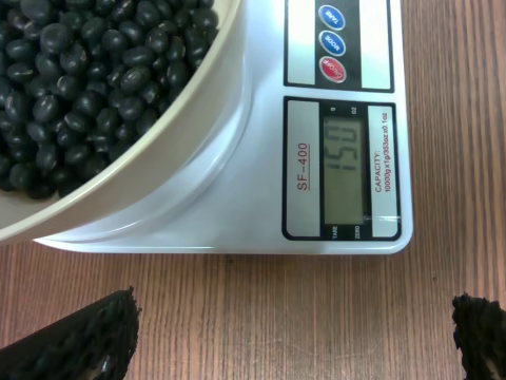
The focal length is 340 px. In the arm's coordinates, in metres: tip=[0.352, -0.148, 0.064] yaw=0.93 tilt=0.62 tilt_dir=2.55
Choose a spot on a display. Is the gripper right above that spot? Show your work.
Display: pixel (342, 130)
Going straight down, the gripper lands at: (307, 283)
Error right in the image ≈ 0.016 m
Error up in the image ≈ 0.073 m
Image right, in the arm's axes = (cos(yaw), sin(yaw)) = (cos(0.93), sin(0.93)) = (0.598, 0.802)
Image up, in the arm's axes = (-sin(yaw), cos(yaw)) = (-0.802, 0.598)
Move = error right × image right + error up × image up = 0.016 × (0.598, 0.802) + 0.073 × (-0.802, 0.598) = (-0.049, 0.056) m
New position = tip + move = (0.352, -0.148) + (-0.049, 0.056) = (0.303, -0.092) m
Length of the move = √((-0.049)² + 0.056²) = 0.074 m
Lined up (within 0.02 m)? 0.074 ≥ 0.02, so no
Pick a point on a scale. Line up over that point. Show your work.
Scale: pixel (293, 185)
Going straight down, the gripper lands at: (307, 283)
Error right in the image ≈ -0.007 m
Error up in the image ≈ 0.046 m
Image right, in the arm's axes = (cos(yaw), sin(yaw)) = (cos(0.93), sin(0.93)) = (0.598, 0.802)
Image up, in the arm's axes = (-sin(yaw), cos(yaw)) = (-0.802, 0.598)
Move = error right × image right + error up × image up = -0.007 × (0.598, 0.802) + 0.046 × (-0.802, 0.598) = (-0.041, 0.022) m
New position = tip + move = (0.352, -0.148) + (-0.041, 0.022) = (0.311, -0.126) m
Length of the move = √((-0.041)² + 0.022²) = 0.047 m
Lined up already (within 0.02 m)? 0.047 ≥ 0.02, so no
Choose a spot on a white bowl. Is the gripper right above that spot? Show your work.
White bowl: pixel (127, 178)
Going straight down, the gripper lands at: (307, 283)
Error right in the image ≈ -0.040 m
Error up in the image ≈ 0.033 m
Image right, in the arm's axes = (cos(yaw), sin(yaw)) = (cos(0.93), sin(0.93)) = (0.598, 0.802)
Image up, in the arm's axes = (-sin(yaw), cos(yaw)) = (-0.802, 0.598)
Move = error right × image right + error up × image up = -0.040 × (0.598, 0.802) + 0.033 × (-0.802, 0.598) = (-0.050, -0.012) m
New position = tip + move = (0.352, -0.148) + (-0.050, -0.012) = (0.302, -0.160) m
Length of the move = √((-0.050)² + (-0.012)²) = 0.051 m
Lined up (within 0.02 m)? 0.051 ≥ 0.02, so no
